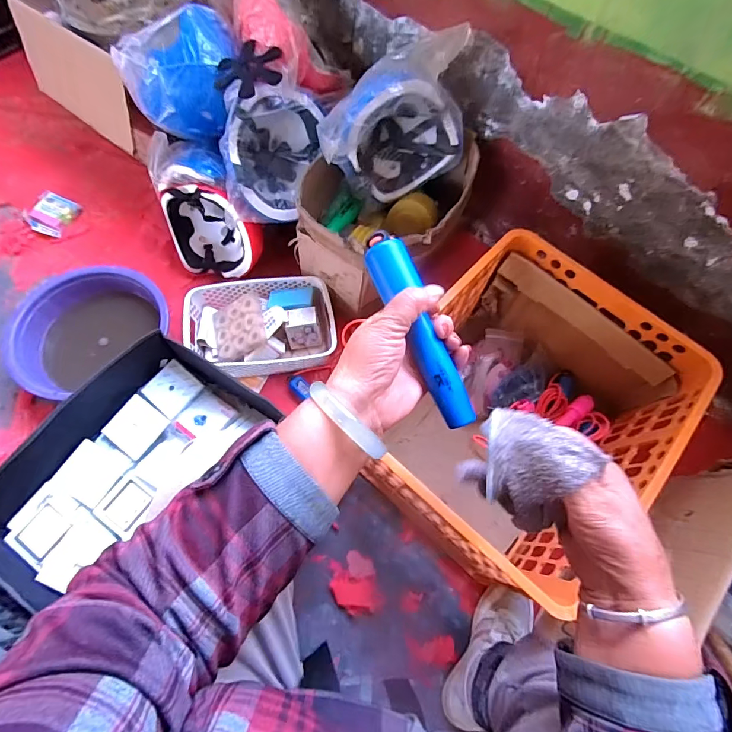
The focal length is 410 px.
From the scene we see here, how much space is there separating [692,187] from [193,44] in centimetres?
87.7

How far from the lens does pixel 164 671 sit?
222 millimetres

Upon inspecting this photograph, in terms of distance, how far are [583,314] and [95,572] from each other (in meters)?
0.763

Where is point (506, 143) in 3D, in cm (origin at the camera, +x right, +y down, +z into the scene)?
(28.6, -45.2, 82.4)

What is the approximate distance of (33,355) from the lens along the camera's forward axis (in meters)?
0.802

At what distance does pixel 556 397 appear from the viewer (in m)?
0.814

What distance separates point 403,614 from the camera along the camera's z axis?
0.729 meters

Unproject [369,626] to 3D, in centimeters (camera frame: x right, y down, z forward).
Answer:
(0.6, 46.1, 72.0)

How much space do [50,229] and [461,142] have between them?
99.8cm

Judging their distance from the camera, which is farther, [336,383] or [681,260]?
[681,260]

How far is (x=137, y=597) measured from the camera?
0.252 meters

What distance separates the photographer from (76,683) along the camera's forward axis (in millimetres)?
191

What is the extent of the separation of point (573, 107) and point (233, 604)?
0.847 metres

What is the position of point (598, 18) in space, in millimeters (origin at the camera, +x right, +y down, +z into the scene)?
(334, -500, 583)

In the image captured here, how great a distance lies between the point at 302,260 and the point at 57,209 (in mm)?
676

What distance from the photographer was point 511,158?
839mm

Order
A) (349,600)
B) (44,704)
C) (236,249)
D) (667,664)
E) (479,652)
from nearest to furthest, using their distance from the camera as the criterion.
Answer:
(44,704) → (667,664) → (479,652) → (349,600) → (236,249)

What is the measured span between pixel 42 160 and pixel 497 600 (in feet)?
4.980

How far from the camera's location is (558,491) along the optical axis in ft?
0.920

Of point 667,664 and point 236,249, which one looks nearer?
point 667,664

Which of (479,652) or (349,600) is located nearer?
(479,652)

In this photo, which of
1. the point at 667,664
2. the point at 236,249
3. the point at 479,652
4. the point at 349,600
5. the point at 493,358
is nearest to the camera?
the point at 667,664

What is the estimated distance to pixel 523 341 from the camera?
0.869 m
